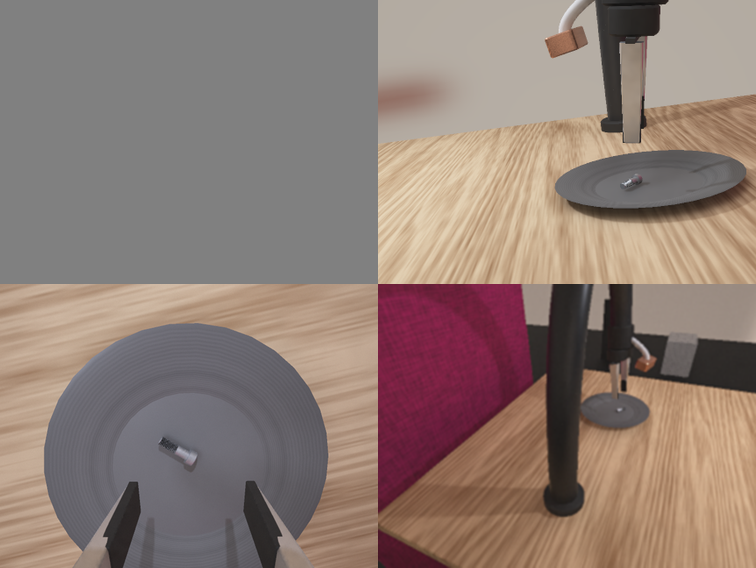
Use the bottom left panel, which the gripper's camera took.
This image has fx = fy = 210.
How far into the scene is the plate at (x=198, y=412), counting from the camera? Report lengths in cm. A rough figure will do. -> About 17 centimetres.
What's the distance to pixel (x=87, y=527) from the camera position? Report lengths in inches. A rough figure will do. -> About 7 inches.
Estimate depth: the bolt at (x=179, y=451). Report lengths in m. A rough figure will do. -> About 0.16 metres.
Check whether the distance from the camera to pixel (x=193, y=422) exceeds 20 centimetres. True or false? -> False.
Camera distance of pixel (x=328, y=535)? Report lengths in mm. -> About 202 millimetres.
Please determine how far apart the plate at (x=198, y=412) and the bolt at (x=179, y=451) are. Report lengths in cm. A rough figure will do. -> About 3 centimetres.
